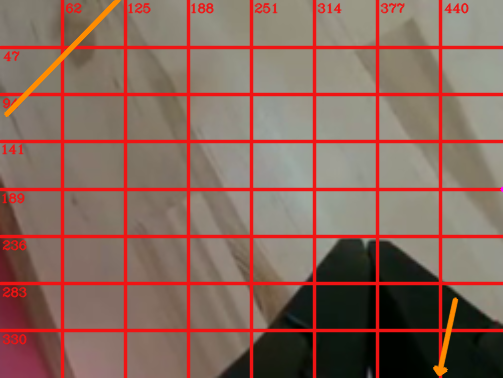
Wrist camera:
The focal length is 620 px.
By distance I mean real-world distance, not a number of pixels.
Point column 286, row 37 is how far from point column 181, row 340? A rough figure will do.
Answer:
0.15 m
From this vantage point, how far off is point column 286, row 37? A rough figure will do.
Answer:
0.31 m
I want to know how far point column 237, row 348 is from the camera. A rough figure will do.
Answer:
0.28 m
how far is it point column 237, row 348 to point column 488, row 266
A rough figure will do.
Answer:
0.11 m
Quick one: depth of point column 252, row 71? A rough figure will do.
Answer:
0.31 m
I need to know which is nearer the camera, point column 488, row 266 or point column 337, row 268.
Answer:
point column 337, row 268
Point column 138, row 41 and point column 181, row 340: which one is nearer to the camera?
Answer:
point column 181, row 340
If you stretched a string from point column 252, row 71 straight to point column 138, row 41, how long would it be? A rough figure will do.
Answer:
0.07 m
